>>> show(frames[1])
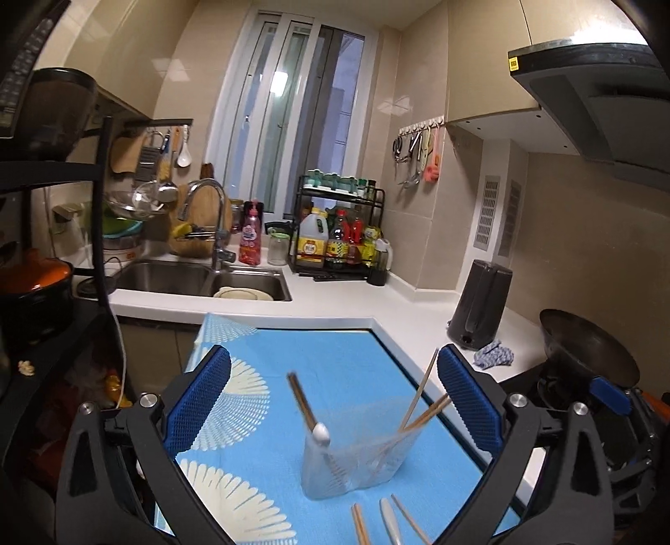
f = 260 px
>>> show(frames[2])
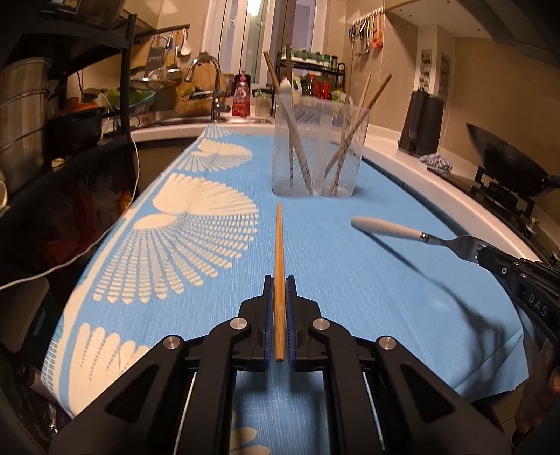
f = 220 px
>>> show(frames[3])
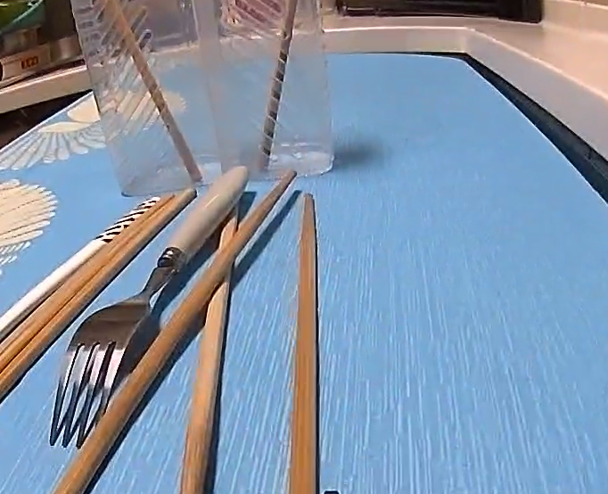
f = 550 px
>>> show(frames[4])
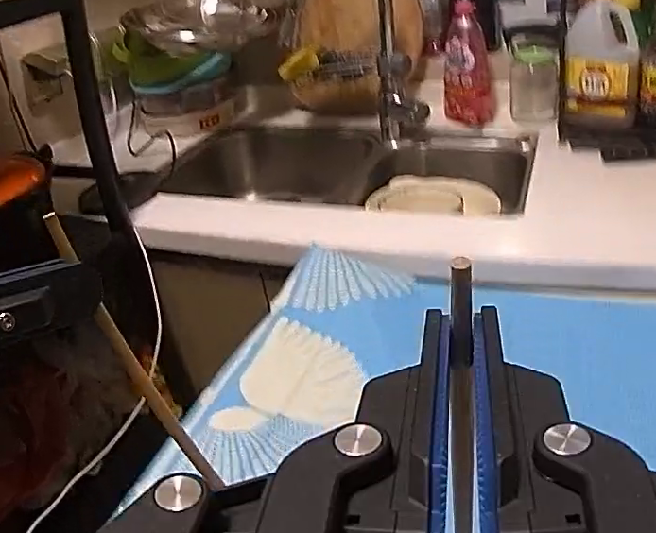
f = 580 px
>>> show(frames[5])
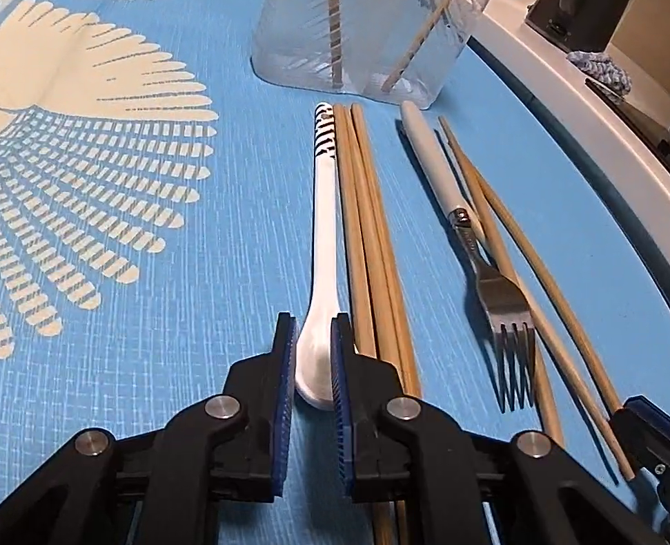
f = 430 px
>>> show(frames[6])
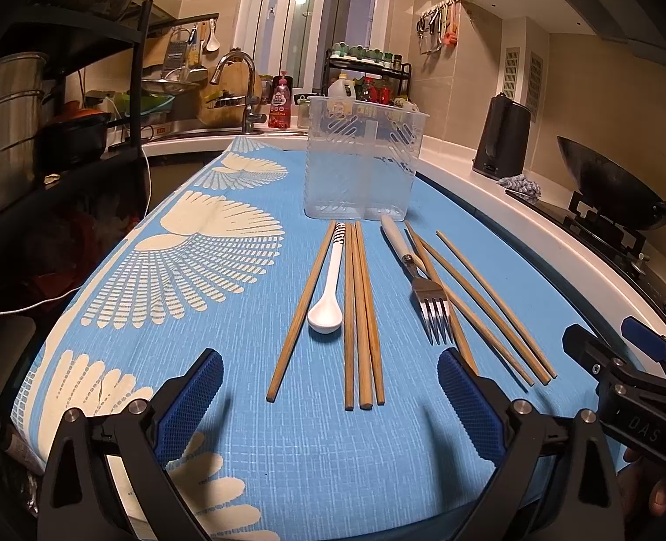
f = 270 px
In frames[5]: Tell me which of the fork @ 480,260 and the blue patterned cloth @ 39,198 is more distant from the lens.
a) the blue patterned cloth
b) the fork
b
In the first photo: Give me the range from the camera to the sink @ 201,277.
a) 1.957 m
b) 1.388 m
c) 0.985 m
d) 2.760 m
c
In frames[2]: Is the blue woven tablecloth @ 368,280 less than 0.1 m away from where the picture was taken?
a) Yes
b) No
b
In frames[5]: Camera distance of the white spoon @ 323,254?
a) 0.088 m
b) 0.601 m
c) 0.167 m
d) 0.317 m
c
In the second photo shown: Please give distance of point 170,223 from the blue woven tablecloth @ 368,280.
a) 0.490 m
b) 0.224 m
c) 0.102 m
b
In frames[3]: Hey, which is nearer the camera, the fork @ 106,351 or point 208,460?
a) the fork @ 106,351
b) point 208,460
b
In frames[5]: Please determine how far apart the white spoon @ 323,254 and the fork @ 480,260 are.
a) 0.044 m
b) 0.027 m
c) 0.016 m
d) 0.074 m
d
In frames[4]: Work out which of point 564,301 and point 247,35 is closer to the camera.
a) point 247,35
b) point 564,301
b
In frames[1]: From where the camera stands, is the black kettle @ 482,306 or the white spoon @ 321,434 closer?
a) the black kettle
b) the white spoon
b
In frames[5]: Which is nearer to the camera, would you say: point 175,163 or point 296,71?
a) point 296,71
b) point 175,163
b
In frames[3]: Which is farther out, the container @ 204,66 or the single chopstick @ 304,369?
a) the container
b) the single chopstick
a
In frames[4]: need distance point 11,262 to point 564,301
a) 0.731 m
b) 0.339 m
a
